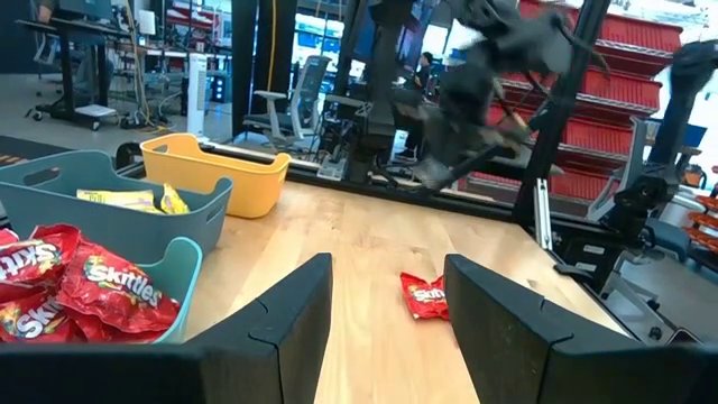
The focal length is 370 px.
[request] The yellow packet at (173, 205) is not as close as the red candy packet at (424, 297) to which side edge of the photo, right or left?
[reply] right
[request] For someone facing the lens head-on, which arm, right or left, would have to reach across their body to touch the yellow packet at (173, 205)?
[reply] left
